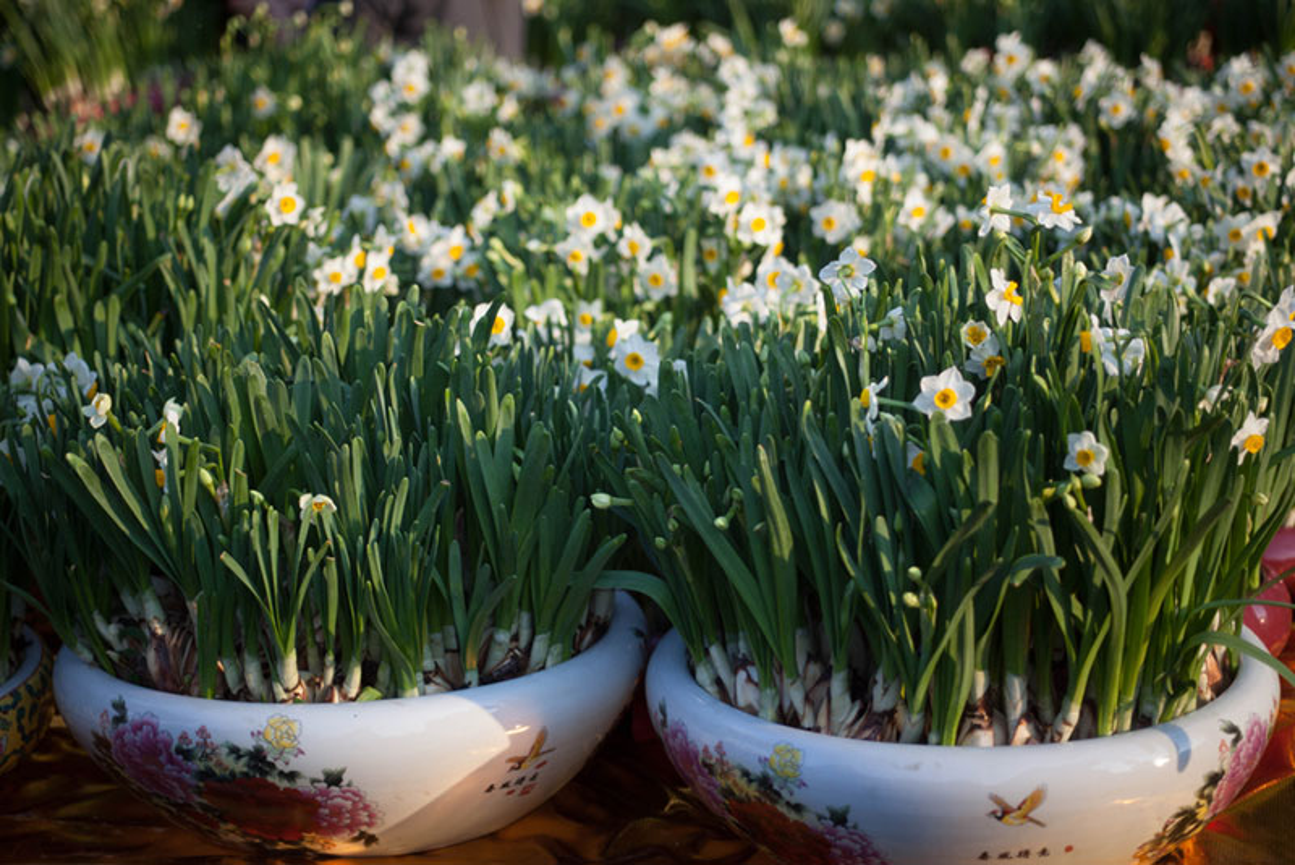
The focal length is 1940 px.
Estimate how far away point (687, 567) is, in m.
1.150
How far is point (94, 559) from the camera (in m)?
1.255
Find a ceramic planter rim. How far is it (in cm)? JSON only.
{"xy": [949, 755], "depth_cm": 106.6}
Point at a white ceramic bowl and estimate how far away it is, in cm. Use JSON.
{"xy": [360, 754], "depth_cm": 113.8}
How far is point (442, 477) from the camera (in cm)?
120.6
